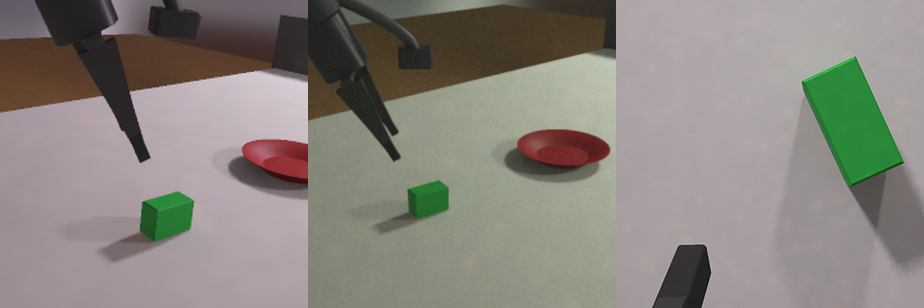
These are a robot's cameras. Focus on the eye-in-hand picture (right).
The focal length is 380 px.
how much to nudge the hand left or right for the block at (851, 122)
0.9 centimetres right, more or less.
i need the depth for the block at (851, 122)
About 15.7 centimetres from the camera.
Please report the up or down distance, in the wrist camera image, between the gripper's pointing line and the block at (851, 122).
Jog 0.8 centimetres up.
